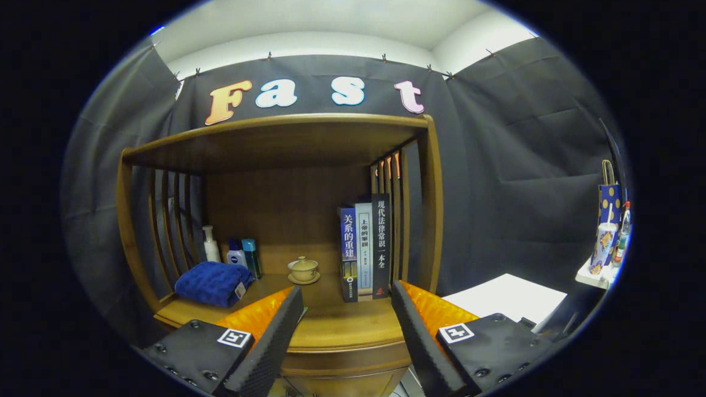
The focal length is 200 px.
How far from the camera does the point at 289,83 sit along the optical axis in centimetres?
76.6

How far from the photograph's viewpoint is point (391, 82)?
81.1cm

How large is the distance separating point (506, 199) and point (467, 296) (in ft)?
2.107

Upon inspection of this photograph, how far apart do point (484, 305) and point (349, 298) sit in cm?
51.8

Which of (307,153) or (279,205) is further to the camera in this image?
(279,205)

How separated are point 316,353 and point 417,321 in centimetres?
28.1

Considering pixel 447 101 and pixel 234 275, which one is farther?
pixel 447 101

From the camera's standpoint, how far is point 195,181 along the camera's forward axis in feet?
1.608

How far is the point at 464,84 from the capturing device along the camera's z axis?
838 mm

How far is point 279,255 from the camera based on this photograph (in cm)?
57.4

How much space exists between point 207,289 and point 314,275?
296 mm

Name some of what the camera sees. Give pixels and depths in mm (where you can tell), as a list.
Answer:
- blue towel (212,283): 349 mm
- lidded teacup (304,269): 479 mm
- drawer (340,360)

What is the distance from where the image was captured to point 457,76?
84.4 centimetres

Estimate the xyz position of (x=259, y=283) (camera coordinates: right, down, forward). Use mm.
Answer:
(-278, 286, 491)

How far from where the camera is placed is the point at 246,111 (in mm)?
744

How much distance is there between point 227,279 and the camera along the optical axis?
0.381 meters

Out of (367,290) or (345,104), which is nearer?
(367,290)

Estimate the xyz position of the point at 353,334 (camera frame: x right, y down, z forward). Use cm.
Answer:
(0.4, 27.6, 27.3)
